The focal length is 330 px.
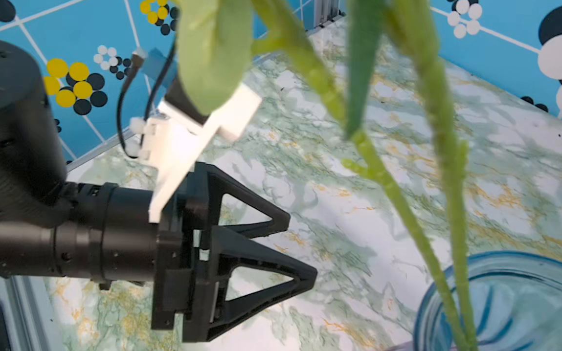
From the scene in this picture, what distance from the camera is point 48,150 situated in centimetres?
15.5

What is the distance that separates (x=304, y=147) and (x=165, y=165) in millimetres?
341

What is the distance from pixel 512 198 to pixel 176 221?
44.0cm

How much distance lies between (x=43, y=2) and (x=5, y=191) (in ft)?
1.381

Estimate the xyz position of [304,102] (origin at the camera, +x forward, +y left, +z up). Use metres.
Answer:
(0.574, -0.038, 0.112)

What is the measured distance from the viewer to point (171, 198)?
0.642 ft

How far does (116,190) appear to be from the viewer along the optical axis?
200 mm

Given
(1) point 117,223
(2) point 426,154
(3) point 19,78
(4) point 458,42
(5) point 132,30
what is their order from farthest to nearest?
(4) point 458,42 > (5) point 132,30 > (2) point 426,154 > (1) point 117,223 > (3) point 19,78

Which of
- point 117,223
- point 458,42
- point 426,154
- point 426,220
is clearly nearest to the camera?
point 117,223

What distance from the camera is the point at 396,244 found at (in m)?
0.410

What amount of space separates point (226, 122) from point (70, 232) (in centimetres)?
10.9

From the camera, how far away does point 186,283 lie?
0.574 ft

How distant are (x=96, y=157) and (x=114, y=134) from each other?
0.088 metres

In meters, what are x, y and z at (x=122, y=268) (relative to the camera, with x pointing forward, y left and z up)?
(0.186, 0.096, -0.053)

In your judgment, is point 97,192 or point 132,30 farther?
point 132,30

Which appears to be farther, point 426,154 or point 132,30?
point 132,30

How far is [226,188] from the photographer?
0.826 feet

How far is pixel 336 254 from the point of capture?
1.318 ft

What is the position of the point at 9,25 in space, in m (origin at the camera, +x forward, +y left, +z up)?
(0.422, 0.362, 0.184)

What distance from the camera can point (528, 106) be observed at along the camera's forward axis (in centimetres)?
54.9

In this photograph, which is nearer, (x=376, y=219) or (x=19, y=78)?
(x=19, y=78)

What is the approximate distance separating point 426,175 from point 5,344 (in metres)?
0.561

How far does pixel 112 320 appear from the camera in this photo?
1.162ft
